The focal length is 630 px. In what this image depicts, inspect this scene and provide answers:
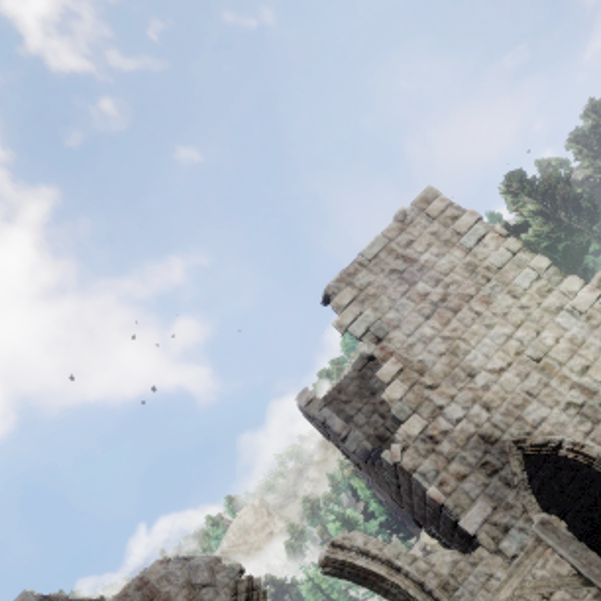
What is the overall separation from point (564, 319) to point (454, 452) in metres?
3.99

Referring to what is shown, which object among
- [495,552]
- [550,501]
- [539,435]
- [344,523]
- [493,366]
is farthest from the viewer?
[344,523]

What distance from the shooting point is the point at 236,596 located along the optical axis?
1253 centimetres

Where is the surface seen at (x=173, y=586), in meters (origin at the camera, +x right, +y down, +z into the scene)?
(-2.56, 5.83, 12.98)

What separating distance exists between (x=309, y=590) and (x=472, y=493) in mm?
72465

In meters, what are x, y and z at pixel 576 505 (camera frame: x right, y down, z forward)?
(7.68, 5.68, 17.33)

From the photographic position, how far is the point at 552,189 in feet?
160

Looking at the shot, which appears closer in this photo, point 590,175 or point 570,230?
point 570,230

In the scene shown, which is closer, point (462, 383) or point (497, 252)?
point (462, 383)

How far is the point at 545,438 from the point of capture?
42.3 feet

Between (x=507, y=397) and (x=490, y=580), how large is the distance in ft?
12.0

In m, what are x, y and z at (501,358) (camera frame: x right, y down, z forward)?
(4.50, 1.28, 13.90)

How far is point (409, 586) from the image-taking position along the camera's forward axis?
12.1 m

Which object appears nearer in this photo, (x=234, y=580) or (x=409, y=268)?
(x=234, y=580)

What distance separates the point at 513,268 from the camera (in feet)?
48.7

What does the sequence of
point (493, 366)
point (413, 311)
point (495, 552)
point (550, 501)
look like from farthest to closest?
point (550, 501), point (413, 311), point (493, 366), point (495, 552)

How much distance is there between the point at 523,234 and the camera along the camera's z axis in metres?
47.9

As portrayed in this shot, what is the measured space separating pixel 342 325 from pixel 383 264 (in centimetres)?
193

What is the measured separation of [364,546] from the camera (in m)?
12.4

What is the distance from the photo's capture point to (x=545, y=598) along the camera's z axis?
38.4 ft

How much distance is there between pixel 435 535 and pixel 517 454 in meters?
5.51

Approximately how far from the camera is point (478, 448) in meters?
13.1

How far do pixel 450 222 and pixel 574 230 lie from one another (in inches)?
1514
